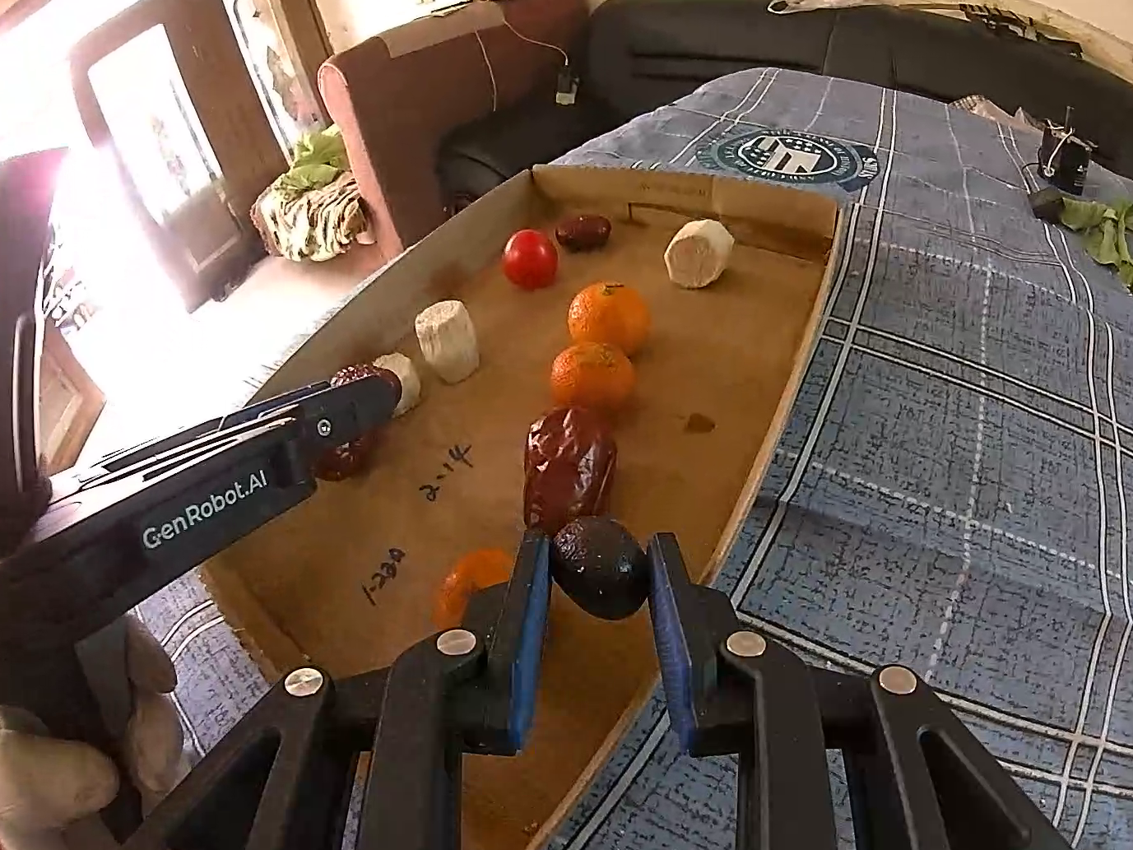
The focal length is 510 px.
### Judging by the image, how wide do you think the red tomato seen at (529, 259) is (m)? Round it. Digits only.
0.03

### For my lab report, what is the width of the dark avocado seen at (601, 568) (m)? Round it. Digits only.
0.03

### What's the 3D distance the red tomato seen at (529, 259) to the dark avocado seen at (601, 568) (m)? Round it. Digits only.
0.19

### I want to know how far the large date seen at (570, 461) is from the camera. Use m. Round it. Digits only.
0.16

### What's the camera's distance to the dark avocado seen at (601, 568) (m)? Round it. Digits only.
0.11

